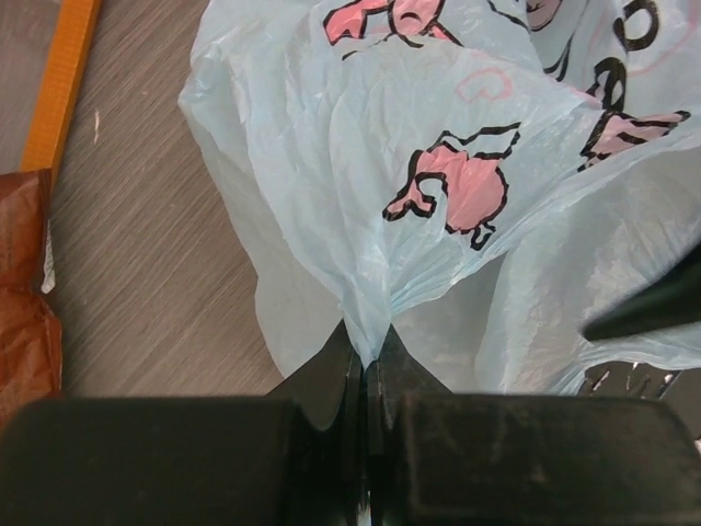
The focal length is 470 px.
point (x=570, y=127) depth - 14.3 cm
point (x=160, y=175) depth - 34.9 cm
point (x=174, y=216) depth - 34.8 cm
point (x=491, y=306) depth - 32.8 cm
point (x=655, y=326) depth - 12.5 cm
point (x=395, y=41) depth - 14.4 cm
